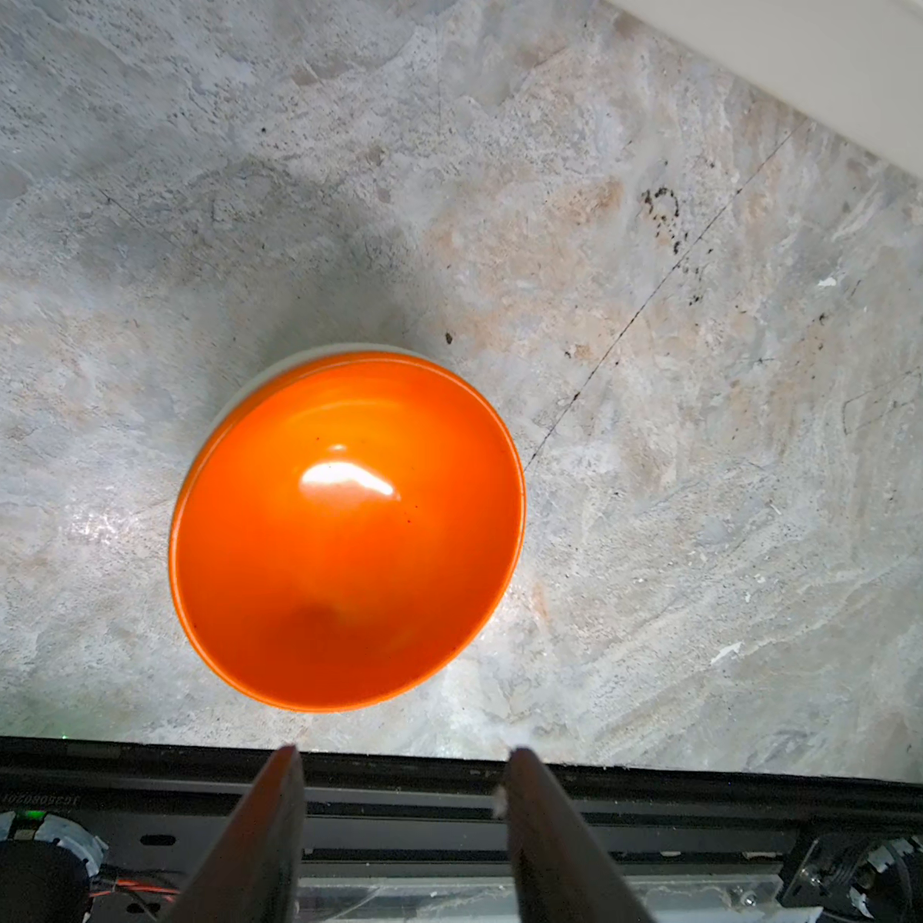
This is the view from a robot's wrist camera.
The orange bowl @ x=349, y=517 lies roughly 9.7 cm from the fingertips.
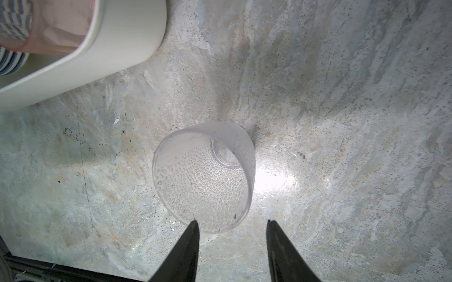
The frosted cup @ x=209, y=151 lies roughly 8.6 cm from the fingertips.
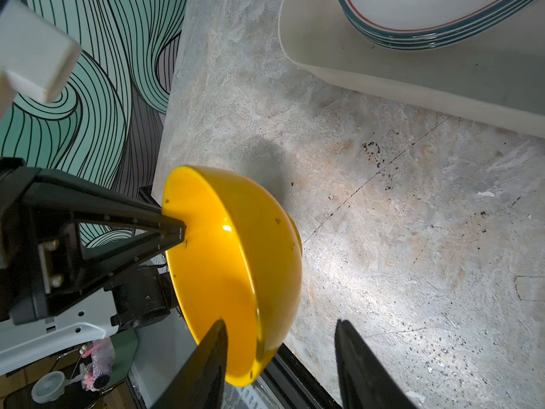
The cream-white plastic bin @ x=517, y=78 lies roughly 25.6 cm from the fingertips.
